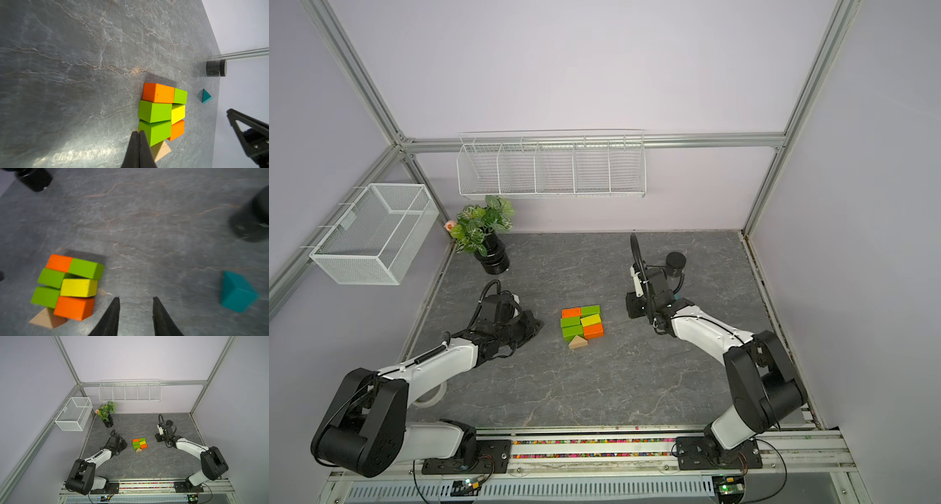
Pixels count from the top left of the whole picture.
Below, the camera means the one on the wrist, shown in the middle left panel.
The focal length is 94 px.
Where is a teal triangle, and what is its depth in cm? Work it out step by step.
Location: (237, 293)
Edges: (232, 310), (243, 276)
Size in pixels = sqrt((243 - 232)**2 + (310 - 276)**2) = 36 px
Actual size ~ 5.6 cm
Distance = focal length * actual size / size in pixels = 94 * 5.6 / 36 = 14.6 cm
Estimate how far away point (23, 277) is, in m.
0.24
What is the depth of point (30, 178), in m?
0.31
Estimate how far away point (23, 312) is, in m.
0.22
